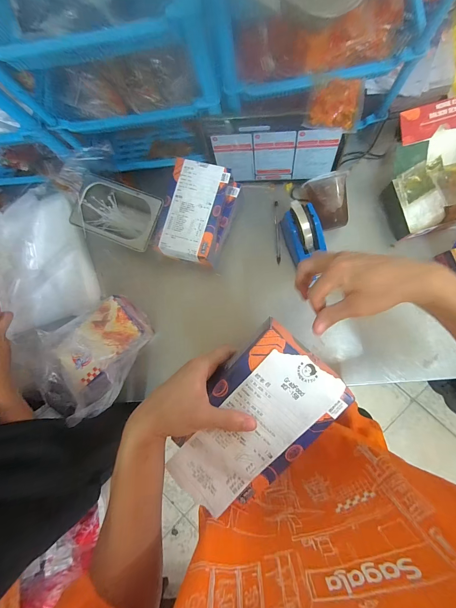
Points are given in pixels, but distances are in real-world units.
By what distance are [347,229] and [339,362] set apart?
0.288 m

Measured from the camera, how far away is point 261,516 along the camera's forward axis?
32.1 centimetres

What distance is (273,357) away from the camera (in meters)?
0.278

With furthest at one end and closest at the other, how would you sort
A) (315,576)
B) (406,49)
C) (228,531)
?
(406,49) > (228,531) > (315,576)

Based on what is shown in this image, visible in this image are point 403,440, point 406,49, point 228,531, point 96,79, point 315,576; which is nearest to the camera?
point 315,576

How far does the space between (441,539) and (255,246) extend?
51.0cm

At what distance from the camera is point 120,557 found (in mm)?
287

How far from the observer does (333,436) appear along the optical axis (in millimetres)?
394

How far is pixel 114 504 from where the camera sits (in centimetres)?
29.5

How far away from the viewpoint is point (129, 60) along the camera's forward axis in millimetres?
445

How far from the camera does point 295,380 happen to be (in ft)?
0.904

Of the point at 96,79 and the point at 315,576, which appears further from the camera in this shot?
the point at 96,79

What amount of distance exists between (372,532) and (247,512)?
133mm

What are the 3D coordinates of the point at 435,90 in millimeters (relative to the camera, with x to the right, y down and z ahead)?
(379, -389, 501)

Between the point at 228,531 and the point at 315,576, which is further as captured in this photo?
the point at 228,531

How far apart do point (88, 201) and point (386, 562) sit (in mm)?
693

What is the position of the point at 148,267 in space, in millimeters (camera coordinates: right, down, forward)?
(-186, -84, 642)

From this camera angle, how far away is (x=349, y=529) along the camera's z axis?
0.278 metres

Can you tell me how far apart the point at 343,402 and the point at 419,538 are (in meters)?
0.127

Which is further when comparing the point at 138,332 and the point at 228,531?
the point at 138,332

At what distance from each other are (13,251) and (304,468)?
2.399 ft

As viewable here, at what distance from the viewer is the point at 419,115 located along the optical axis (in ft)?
1.486

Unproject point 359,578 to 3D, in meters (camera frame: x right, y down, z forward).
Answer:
(0.108, 0.225, 0.230)
